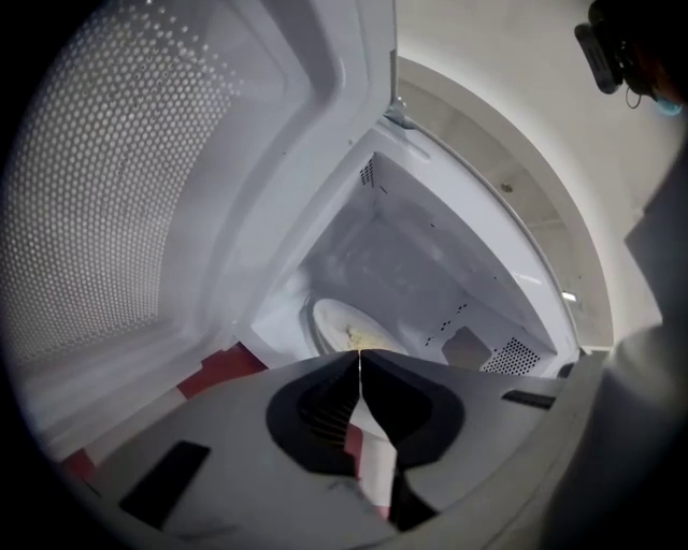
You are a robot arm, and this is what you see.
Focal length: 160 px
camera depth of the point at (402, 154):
9 centimeters.
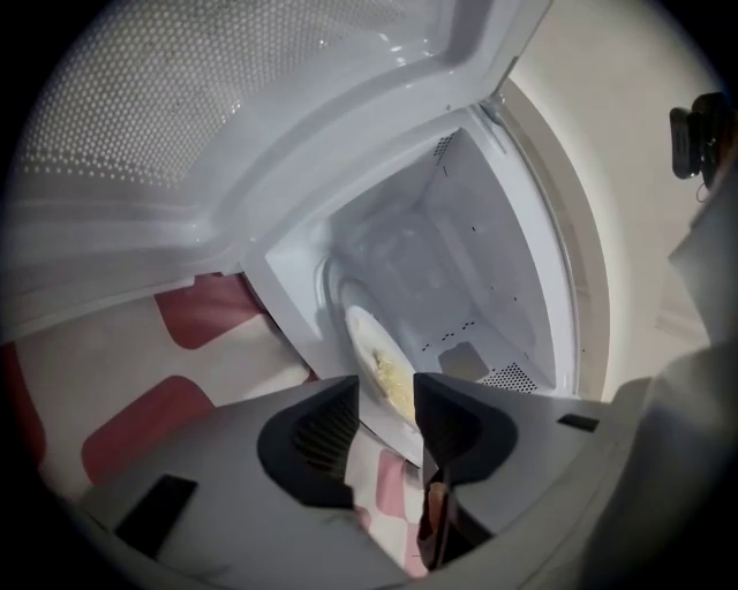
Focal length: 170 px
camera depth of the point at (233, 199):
6 centimeters.
